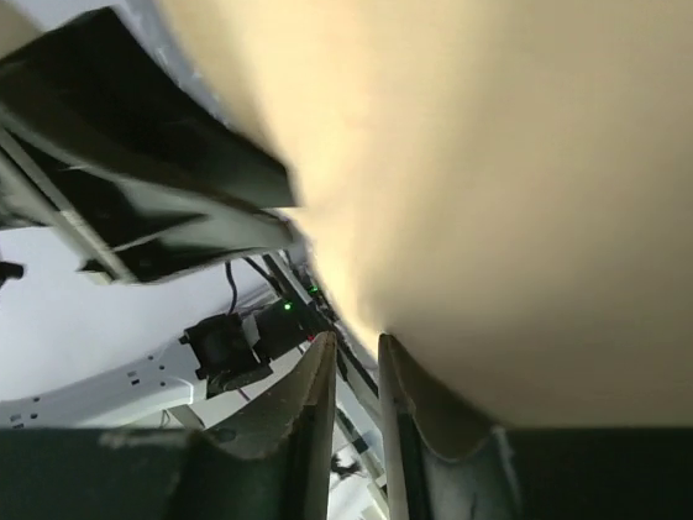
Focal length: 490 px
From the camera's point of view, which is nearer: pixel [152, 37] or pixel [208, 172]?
pixel [208, 172]

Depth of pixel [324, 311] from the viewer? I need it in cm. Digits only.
54.6

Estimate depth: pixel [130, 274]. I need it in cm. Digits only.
22.4

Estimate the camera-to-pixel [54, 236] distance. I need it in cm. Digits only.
71.7

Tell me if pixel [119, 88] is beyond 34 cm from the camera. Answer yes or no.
No.

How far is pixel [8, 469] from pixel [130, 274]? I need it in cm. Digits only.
20.6

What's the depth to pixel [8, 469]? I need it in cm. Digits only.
3.3

